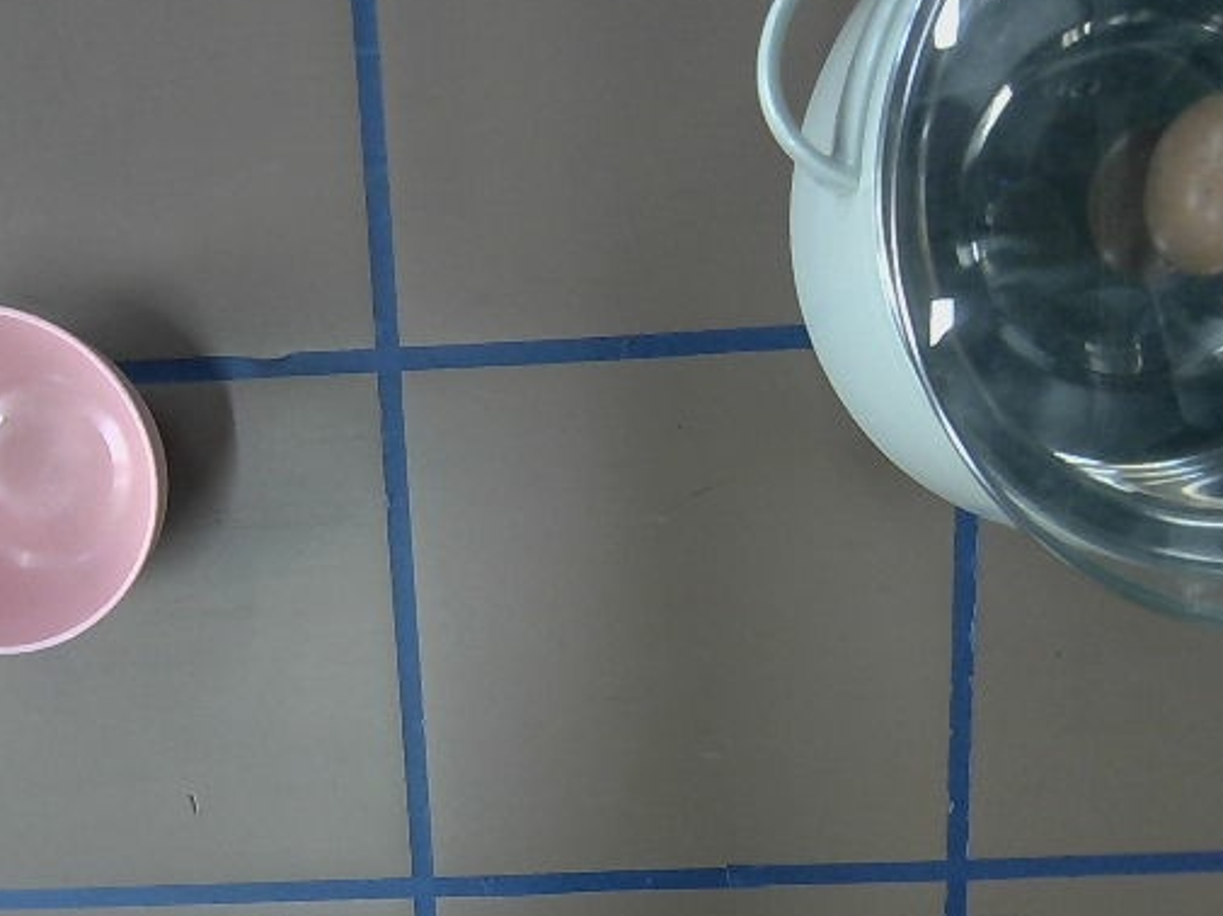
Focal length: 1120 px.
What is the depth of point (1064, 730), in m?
0.49
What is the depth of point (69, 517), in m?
0.48
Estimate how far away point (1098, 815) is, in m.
0.49
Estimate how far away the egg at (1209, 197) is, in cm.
36.3
